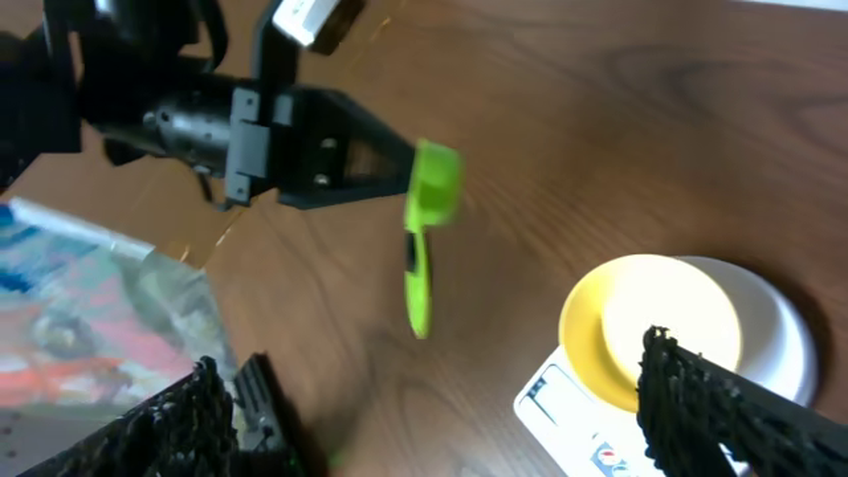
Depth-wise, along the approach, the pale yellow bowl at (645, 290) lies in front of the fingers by 230 mm.
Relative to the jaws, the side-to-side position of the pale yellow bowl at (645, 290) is 183 mm right.
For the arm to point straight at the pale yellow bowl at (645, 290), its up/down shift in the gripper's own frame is 115 mm down.
